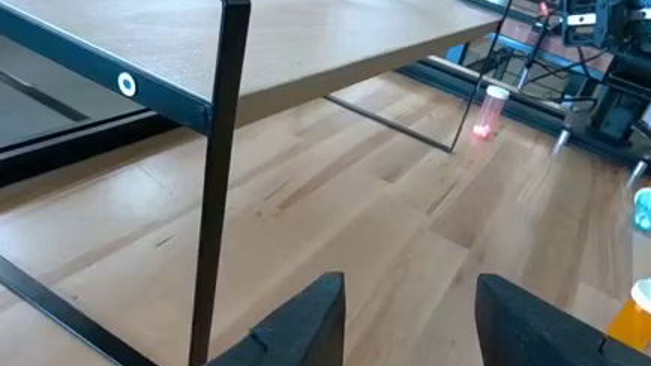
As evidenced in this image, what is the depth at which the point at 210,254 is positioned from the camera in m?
0.179

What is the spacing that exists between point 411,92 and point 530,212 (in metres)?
0.295

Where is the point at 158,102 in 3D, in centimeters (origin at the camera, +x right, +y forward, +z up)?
(-5.2, 16.2, 2.5)

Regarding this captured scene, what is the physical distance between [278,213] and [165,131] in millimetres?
144

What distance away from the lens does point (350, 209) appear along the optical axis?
0.395 meters

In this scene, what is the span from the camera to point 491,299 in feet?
0.300

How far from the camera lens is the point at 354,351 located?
27.0 cm

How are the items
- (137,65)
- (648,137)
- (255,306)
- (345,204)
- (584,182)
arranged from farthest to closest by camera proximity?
(648,137) → (584,182) → (345,204) → (255,306) → (137,65)

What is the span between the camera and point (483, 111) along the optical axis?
2.043 ft

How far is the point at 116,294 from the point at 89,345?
3.7 cm

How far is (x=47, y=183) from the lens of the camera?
347 mm

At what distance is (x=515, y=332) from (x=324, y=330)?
33 millimetres

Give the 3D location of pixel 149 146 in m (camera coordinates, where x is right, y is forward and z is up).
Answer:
(-0.142, 0.415, 0.029)

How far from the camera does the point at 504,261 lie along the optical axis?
1.221 feet

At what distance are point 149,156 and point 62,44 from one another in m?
0.230

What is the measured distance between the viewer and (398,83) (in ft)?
2.336

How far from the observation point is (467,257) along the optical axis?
36.8 cm

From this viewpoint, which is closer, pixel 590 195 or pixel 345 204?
pixel 345 204

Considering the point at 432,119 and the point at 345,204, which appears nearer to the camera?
the point at 345,204

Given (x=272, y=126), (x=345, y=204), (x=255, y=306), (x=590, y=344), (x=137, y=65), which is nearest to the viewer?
(x=590, y=344)

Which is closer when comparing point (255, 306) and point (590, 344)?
point (590, 344)

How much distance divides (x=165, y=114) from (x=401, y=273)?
22.1cm

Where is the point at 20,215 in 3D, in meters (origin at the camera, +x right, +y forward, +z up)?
(-0.186, 0.315, -0.020)
